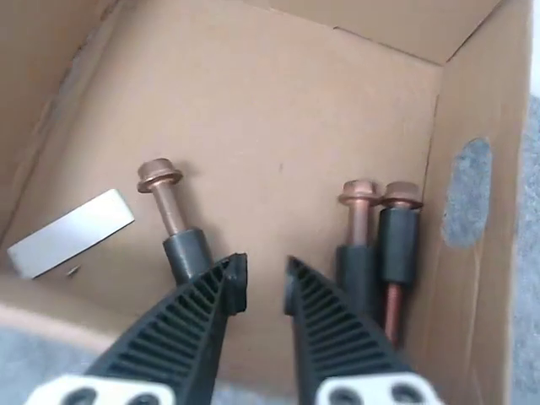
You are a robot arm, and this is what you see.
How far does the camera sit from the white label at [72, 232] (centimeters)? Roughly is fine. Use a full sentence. The camera depth at the white label at [72, 232] is 17 cm.
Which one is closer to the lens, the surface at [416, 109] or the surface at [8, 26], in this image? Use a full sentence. In the depth comparison of the surface at [416, 109] and the surface at [8, 26], the closer one is the surface at [8, 26].
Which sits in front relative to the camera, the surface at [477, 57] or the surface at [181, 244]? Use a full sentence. Of the surface at [477, 57] and the surface at [181, 244], the camera is closer to the surface at [181, 244].
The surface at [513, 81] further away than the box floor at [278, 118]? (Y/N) N
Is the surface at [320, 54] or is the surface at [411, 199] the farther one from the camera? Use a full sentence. Comparing the surface at [320, 54] with the surface at [411, 199], the object at greater depth is the surface at [320, 54].
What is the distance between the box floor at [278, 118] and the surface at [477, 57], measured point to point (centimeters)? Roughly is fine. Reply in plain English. Straight-line distance, the box floor at [278, 118] to the surface at [477, 57]: 10 cm.
